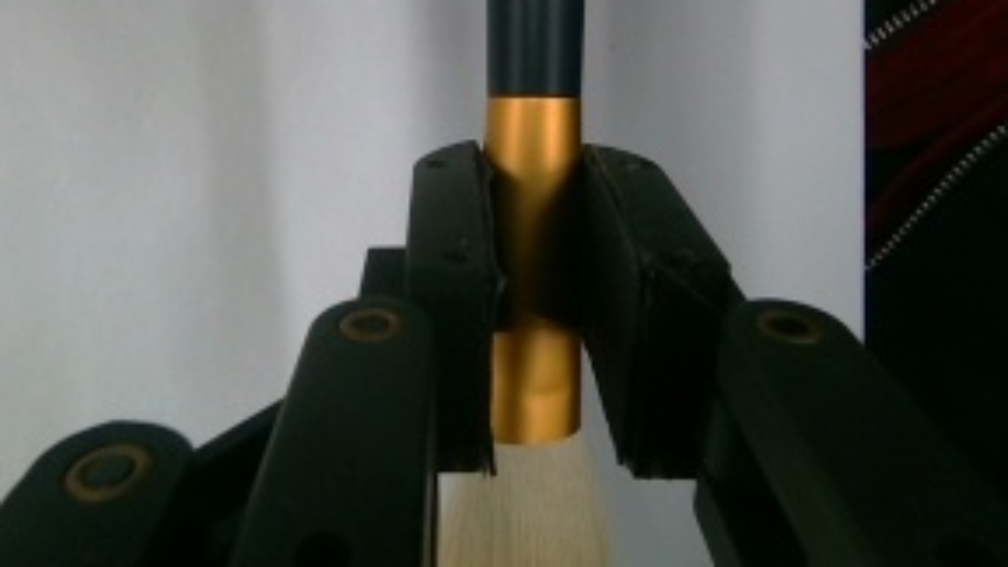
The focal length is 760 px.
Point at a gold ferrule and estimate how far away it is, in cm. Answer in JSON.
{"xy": [533, 155], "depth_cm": 8.6}
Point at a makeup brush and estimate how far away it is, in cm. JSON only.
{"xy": [523, 540], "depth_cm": 9.3}
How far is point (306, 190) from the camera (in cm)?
18.2
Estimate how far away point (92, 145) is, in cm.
17.3
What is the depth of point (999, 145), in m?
0.202
